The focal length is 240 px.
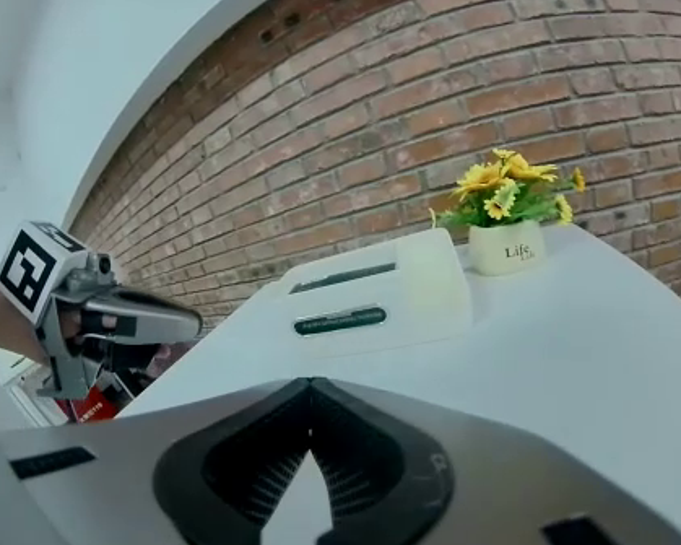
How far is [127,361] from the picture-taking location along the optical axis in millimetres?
196

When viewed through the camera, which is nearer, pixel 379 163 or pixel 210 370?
pixel 210 370

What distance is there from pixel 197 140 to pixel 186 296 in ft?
2.156

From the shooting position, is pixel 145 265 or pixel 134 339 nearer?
pixel 134 339

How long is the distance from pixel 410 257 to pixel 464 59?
1.437 ft

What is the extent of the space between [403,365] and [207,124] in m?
0.773

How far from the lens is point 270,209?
0.641 meters

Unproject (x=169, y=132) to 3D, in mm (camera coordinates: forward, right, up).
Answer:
(635, -558, 468)

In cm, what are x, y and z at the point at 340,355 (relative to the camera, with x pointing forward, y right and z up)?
(31.9, 0.1, -11.0)

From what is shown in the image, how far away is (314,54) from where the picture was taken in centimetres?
44.2

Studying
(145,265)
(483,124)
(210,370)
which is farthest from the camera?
(145,265)

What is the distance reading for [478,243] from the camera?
374 millimetres

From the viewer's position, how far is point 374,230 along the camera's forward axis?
1.898 feet

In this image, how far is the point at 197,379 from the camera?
14.09 inches

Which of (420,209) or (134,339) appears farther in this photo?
(420,209)

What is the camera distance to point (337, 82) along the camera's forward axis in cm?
46.0

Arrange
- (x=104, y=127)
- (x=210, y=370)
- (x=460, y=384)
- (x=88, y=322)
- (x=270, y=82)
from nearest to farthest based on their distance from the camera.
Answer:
(x=88, y=322)
(x=460, y=384)
(x=210, y=370)
(x=270, y=82)
(x=104, y=127)

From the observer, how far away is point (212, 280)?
843 millimetres

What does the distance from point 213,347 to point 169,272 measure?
0.692 m

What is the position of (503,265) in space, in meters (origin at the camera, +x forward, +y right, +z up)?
(0.353, 0.253, 0.009)

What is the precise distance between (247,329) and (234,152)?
0.480 metres

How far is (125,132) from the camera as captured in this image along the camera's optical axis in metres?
0.615

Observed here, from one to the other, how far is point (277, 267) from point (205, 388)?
0.433 m
